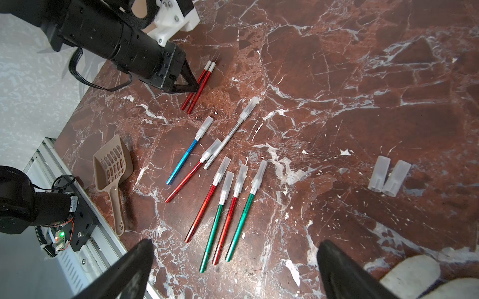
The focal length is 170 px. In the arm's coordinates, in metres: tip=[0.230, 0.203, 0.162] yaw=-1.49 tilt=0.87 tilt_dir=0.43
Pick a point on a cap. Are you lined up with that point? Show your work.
Cap: at (243, 169)
Spot straight below the gripper: (276, 227)
Offset right in the image ~ -0.043 m
Offset up in the image ~ 0.076 m
Image right, in the arm's axes = (cos(yaw), sin(yaw)) = (cos(-1.49), sin(-1.49)) = (0.081, -0.997)
Image up, in the arm's axes = (-sin(yaw), cos(yaw)) = (0.997, 0.081)
Move = offset right * image right + offset up * image up = -0.043 * (0.081, -0.997) + 0.076 * (0.997, 0.081) = (0.072, 0.049) m
New position = tip + move = (0.230, 0.203) + (0.072, 0.049) = (0.302, 0.252) m
Length of the move = sqrt(0.072**2 + 0.049**2) = 0.087 m
Lined up (within 0.02 m)? 0.087 >= 0.02, so no
